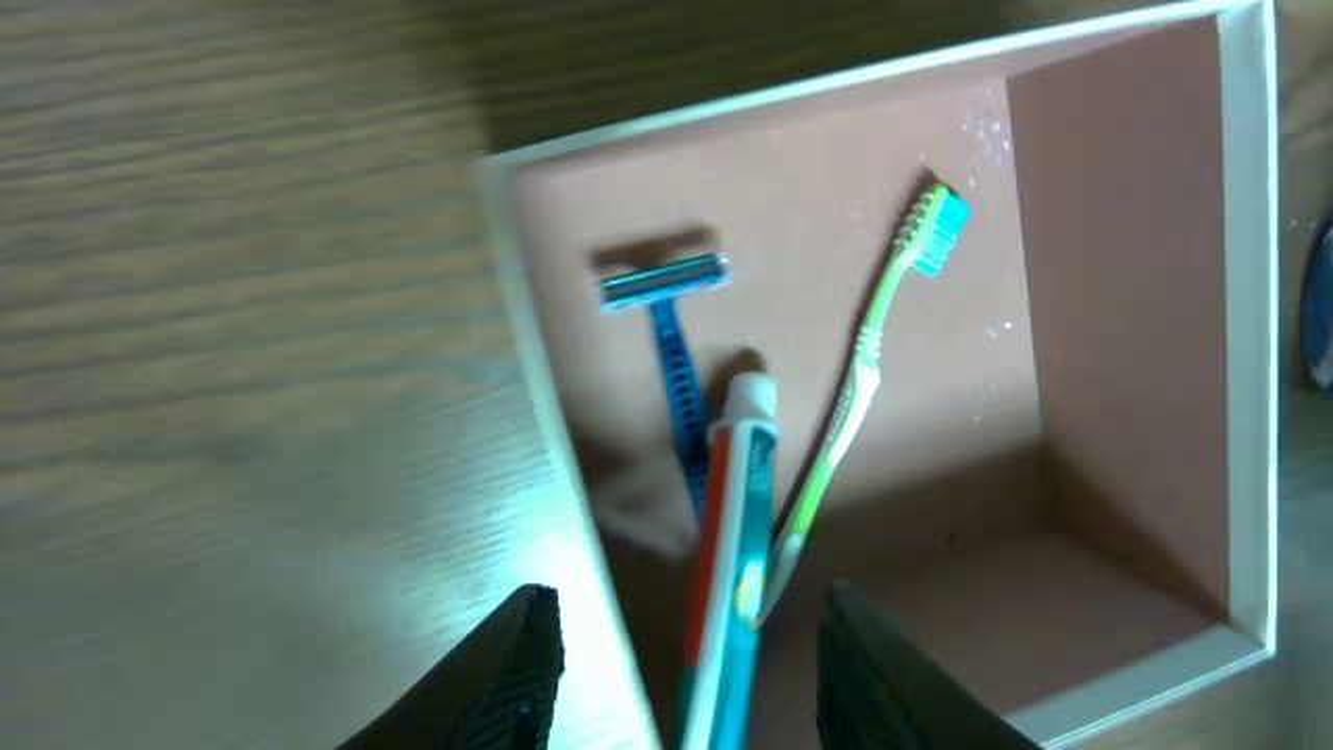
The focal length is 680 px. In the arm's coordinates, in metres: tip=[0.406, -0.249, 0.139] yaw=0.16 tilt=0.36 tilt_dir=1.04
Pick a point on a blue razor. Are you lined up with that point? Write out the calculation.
Blue razor: at (650, 288)
Going straight down, the gripper lands at: (567, 399)
Error right in the image ≈ 0.026 m
Error up in the image ≈ 0.038 m
Image right, in the arm's axes = (cos(yaw), sin(yaw)) = (cos(0.16), sin(0.16)) = (0.987, 0.159)
Image up, in the arm's axes = (-sin(yaw), cos(yaw)) = (-0.159, 0.987)
Move = error right · image right + error up · image up = 0.026 · (0.987, 0.159) + 0.038 · (-0.159, 0.987) = (0.020, 0.042) m
Target = tip + move = (0.406, -0.249) + (0.020, 0.042) = (0.426, -0.207) m
Distance to move = √(0.020² + 0.042²) = 0.047 m
Lined up (within 0.02 m)? 0.047 ≥ 0.02, so no
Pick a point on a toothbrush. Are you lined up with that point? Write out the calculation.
Toothbrush: at (938, 217)
Going straight down, the gripper lands at: (567, 399)
Error right in the image ≈ 0.133 m
Error up in the image ≈ 0.065 m
Image right, in the arm's axes = (cos(yaw), sin(yaw)) = (cos(0.16), sin(0.16)) = (0.987, 0.159)
Image up, in the arm's axes = (-sin(yaw), cos(yaw)) = (-0.159, 0.987)
Move = error right · image right + error up · image up = 0.133 · (0.987, 0.159) + 0.065 · (-0.159, 0.987) = (0.121, 0.085) m
Target = tip + move = (0.406, -0.249) + (0.121, 0.085) = (0.527, -0.164) m
Distance to move = √(0.121² + 0.085²) = 0.148 m
Lined up (within 0.02 m)? 0.148 ≥ 0.02, so no
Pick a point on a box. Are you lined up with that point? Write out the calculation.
Box: at (1048, 523)
Going straight down, the gripper lands at: (567, 399)
Error right in the image ≈ 0.202 m
Error up in the image ≈ -0.061 m
Image right, in the arm's axes = (cos(yaw), sin(yaw)) = (cos(0.16), sin(0.16)) = (0.987, 0.159)
Image up, in the arm's axes = (-sin(yaw), cos(yaw)) = (-0.159, 0.987)
Move = error right · image right + error up · image up = 0.202 · (0.987, 0.159) + (-0.061) · (-0.159, 0.987) = (0.209, -0.028) m
Target = tip + move = (0.406, -0.249) + (0.209, -0.028) = (0.615, -0.277) m
Distance to move = √(0.209² + (-0.028)²) = 0.211 m
Lined up (within 0.02 m)? 0.211 ≥ 0.02, so no
